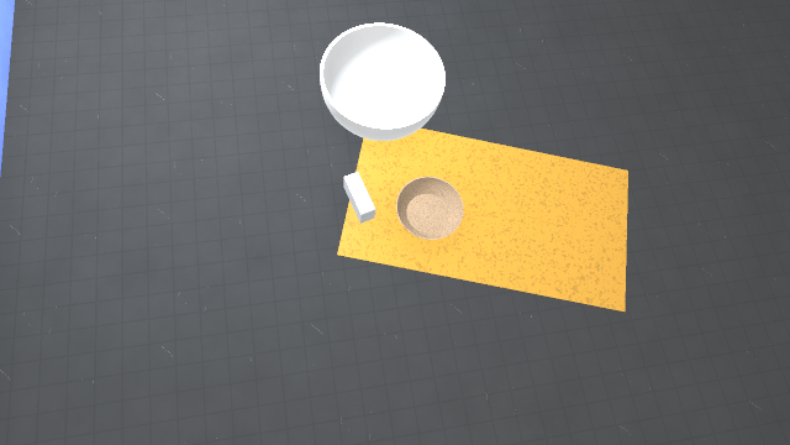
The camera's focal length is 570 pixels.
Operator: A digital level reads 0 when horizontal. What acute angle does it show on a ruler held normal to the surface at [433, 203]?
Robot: about 89°
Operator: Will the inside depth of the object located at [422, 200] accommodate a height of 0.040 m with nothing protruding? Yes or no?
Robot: no
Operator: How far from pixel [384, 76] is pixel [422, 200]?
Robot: about 0.194 m
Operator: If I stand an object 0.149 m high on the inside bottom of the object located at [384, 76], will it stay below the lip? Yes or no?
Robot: no
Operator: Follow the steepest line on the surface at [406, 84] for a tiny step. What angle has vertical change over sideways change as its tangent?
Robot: about 43°
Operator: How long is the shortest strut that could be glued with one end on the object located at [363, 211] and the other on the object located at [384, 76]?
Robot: about 0.044 m
